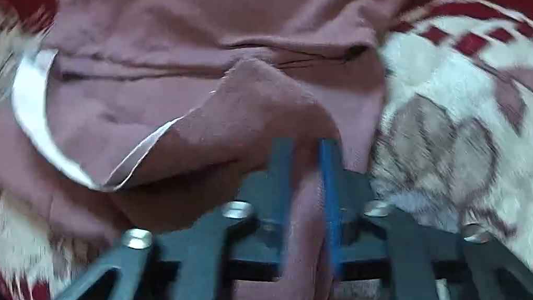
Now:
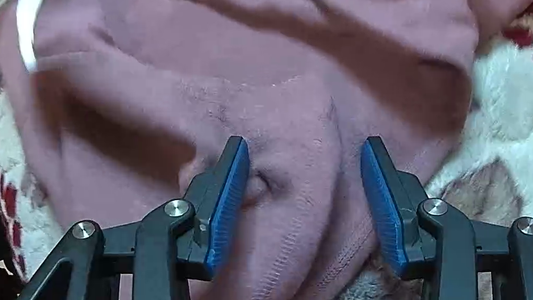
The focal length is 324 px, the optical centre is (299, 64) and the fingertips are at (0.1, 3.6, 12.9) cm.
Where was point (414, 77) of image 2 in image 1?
[343, 67]
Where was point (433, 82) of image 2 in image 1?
[358, 67]
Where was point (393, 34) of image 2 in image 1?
[323, 45]
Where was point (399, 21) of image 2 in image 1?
[324, 37]
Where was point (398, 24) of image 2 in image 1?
[324, 39]
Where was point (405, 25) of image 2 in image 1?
[327, 39]
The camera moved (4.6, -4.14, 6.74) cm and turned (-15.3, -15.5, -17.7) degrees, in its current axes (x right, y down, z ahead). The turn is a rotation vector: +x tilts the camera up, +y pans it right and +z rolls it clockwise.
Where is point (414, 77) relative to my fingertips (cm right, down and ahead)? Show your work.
Match in image 1: (343, 67)
Lens distortion: small
With the camera's turn undone = (343, 67) rotated by (15.3, 15.5, 17.7) degrees = (451, 6)
Disparity in y = 6 - 77 = -71 px
Pixels from centre = 6 - 64 = -58 px
Depth = (focal length * move down - pixels from centre * move ahead) / disparity = (324 * (-4.14) - (-58) * 6.74) / (-71) = (-1341.36 - (-390.92)) / (-71) = -950.44 / (-71) = 13.4 cm
Right of the camera ≈ 5.0 cm
Down from the camera ≈ 0.6 cm
From the fingertips = (right, down, depth) - fingertips = (5.0, 0.6, 13.4) - (0.1, 3.6, 12.9) = (4.9, -3.0, 0.5) cm
Is that point where the fingertips would close? no
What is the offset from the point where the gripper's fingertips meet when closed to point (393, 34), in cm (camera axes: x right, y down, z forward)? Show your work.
Match in image 1: (323, 45)
Lens distortion: small
With the camera's turn undone = (323, 45) rotated by (15.3, 15.5, 17.7) degrees = (438, -25)
Disparity in y = -25 - 34 = -59 px
Pixels from centre = -25 - 64 = -89 px
Depth = (focal length * move down - pixels from centre * move ahead) / disparity = (324 * (-4.14) - (-89) * 6.74) / (-59) = (-1341.36 - (-599.86)) / (-59) = -741.5 / (-59) = 12.6 cm
Right of the camera = (x - centre x) * depth / focal length = (393 - 299) * 12.6 / 324 = 3.7 cm
Down from the camera = (y - centre y) * depth / focal length = (34 - 64) * 12.6 / 324 = -1.2 cm
From the fingertips = (right, down, depth) - fingertips = (3.7, -1.2, 12.6) - (0.1, 3.6, 12.9) = (3.6, -4.8, -0.3) cm
Is that point where the fingertips would close? no
